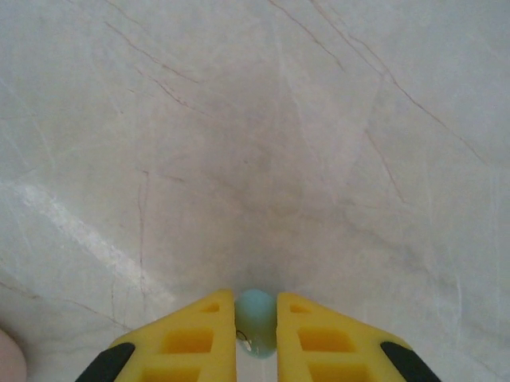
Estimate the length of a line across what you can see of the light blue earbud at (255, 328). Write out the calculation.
Actual size: about 1.9 cm
Edges: (255, 289), (255, 356)
Size in pixels = 356 - 289 = 67 px
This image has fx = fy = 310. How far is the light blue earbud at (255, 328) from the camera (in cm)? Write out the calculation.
Distance from the camera = focal length * actual size / size in pixels = 310 * 1.9 / 67 = 8.8 cm
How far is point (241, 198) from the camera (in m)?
0.098
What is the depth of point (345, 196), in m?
0.099
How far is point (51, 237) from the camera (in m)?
0.099
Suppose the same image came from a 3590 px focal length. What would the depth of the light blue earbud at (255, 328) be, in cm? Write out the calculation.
Distance from the camera = focal length * actual size / size in pixels = 3590 * 1.9 / 67 = 101.8 cm
